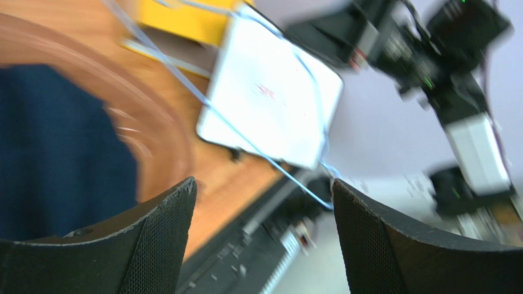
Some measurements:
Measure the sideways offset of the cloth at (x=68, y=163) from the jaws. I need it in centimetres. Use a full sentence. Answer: The off-center distance of the cloth at (x=68, y=163) from the gripper centerline is 22.7 cm to the left.
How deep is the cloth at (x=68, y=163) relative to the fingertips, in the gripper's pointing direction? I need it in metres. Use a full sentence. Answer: The along-axis distance from the fingertips to the cloth at (x=68, y=163) works out to 0.097 m.
